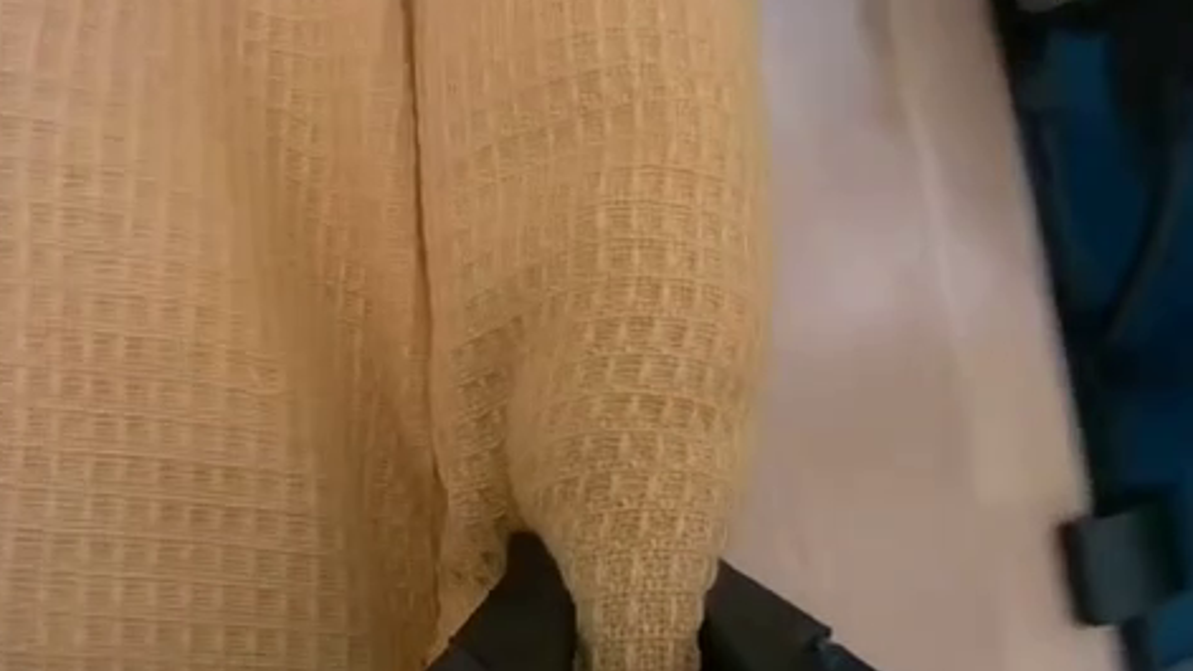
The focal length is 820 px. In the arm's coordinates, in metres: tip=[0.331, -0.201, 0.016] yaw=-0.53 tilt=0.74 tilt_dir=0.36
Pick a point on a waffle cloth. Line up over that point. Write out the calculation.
Waffle cloth: at (244, 274)
Going straight down, the gripper lands at: (532, 593)
Offset right in the image ≈ -0.046 m
Offset up in the image ≈ 0.044 m
Image right, in the arm's axes = (cos(yaw), sin(yaw)) = (cos(-0.53), sin(-0.53)) = (0.863, -0.506)
Image up, in the arm's axes = (-sin(yaw), cos(yaw)) = (0.506, 0.863)
Move = offset right × image right + offset up × image up = -0.046 × (0.863, -0.506) + 0.044 × (0.506, 0.863) = (-0.017, 0.061) m
New position = tip + move = (0.331, -0.201) + (-0.017, 0.061) = (0.314, -0.140) m
Length of the move = √((-0.017)² + 0.061²) = 0.063 m
Already lined up (within 0.02 m)? 0.063 ≥ 0.02, so no
